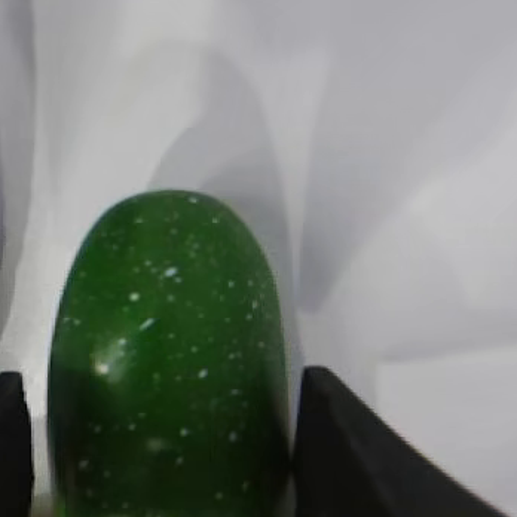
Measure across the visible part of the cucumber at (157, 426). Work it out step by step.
Physical size ≈ 3.9 cm
Edge pixels: (50, 437), (285, 415)
Size in pixels = √((285 - 50)² + (437 - 415)²) = 236 px
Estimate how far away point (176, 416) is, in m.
0.109
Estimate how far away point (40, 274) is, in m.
0.161
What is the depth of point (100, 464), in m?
0.112
